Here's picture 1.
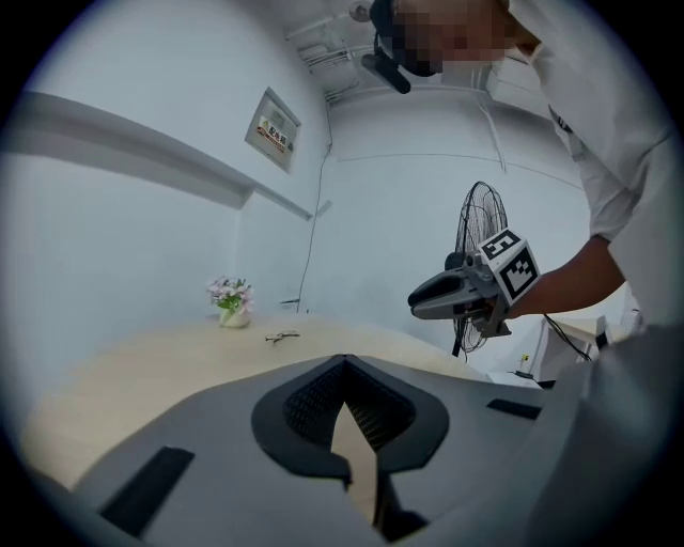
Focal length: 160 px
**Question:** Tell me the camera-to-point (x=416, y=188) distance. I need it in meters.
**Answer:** 1.24 metres

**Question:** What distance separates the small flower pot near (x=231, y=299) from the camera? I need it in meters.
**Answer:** 0.48 metres

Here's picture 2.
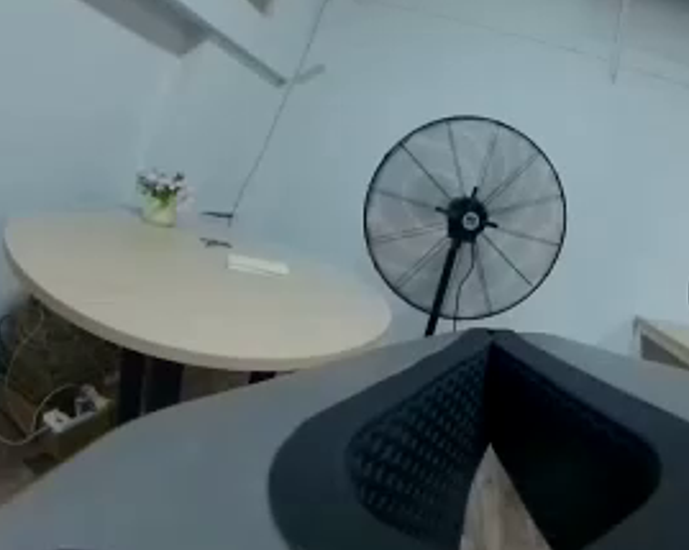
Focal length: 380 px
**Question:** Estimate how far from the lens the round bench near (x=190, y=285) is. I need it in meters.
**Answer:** 0.93 metres

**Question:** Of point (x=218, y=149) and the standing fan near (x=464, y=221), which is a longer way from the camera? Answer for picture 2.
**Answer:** point (x=218, y=149)

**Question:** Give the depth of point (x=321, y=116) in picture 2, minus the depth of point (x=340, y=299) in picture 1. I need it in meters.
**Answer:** 0.66 metres

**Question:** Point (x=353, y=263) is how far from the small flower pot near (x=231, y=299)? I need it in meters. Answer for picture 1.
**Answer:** 1.09 metres

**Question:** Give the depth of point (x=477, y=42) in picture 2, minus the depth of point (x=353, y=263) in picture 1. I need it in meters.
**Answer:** 0.36 metres

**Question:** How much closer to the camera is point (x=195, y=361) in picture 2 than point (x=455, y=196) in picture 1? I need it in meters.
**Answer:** 0.46 metres

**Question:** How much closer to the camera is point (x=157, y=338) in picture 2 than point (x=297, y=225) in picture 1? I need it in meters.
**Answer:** 0.70 metres

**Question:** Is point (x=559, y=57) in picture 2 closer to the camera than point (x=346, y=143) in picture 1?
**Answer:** no

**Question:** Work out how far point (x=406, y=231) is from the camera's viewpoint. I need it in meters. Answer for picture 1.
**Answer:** 1.29 metres

